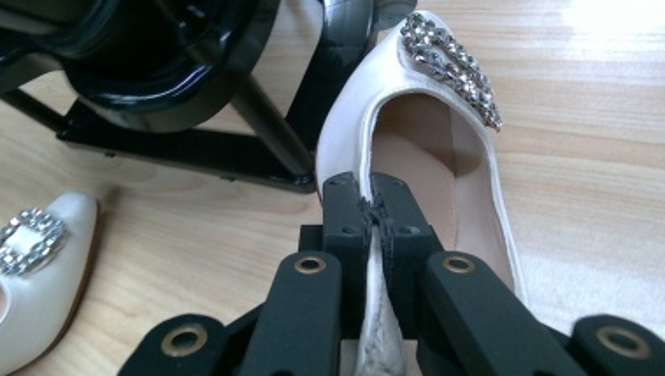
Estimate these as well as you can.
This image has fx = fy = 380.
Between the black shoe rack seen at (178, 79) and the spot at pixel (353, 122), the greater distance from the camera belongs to the black shoe rack seen at (178, 79).
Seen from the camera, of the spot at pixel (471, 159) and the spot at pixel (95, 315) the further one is the spot at pixel (95, 315).
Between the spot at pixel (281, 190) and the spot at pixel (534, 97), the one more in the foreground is the spot at pixel (534, 97).
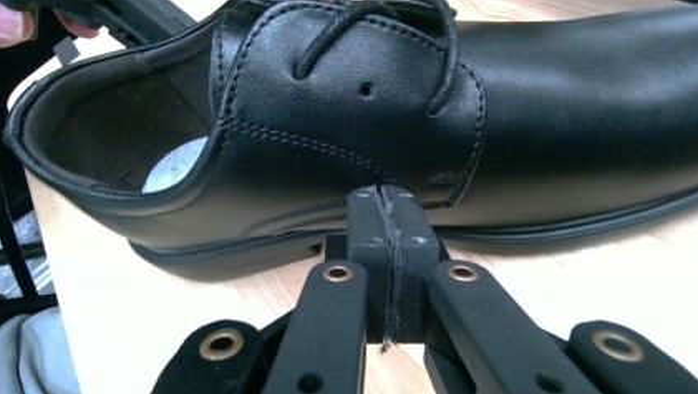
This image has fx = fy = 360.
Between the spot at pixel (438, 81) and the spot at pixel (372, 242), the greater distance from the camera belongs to the spot at pixel (438, 81).
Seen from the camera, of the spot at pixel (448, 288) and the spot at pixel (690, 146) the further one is the spot at pixel (690, 146).
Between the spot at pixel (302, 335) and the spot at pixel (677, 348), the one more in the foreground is the spot at pixel (302, 335).
